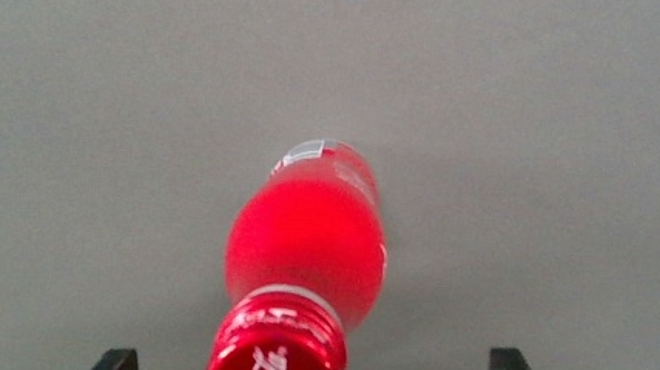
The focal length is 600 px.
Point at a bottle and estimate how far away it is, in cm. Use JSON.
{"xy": [304, 253], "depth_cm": 15.2}
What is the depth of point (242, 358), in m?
0.113
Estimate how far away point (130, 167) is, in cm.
29.3
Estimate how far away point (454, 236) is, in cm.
30.0
